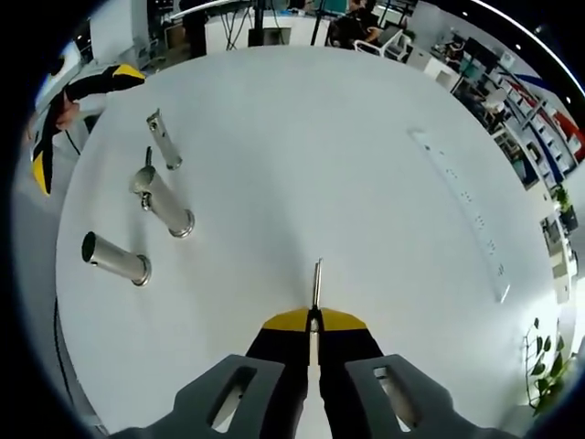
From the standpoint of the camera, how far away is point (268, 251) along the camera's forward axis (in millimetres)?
146

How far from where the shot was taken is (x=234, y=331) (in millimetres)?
117

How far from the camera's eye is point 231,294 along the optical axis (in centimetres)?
12.8

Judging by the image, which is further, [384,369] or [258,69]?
[258,69]

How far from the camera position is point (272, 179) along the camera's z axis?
173mm

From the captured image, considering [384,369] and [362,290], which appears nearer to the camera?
[384,369]

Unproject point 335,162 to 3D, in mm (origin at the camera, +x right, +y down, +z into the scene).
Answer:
(33, -63, 193)

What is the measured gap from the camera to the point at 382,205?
0.590 feet

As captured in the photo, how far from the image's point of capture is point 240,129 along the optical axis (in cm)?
19.6

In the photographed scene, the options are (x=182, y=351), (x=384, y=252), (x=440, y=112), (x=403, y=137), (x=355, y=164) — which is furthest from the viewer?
(x=440, y=112)

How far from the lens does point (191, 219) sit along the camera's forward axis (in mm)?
141

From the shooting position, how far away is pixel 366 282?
0.147m

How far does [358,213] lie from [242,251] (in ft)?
0.345

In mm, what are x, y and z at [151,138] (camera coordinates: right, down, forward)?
(-202, -111, 177)

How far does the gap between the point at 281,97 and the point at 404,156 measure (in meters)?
0.190

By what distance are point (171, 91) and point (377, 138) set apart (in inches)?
14.21

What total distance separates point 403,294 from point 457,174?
233 millimetres

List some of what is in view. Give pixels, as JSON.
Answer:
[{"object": "loose cotter pin", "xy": [315, 283]}]
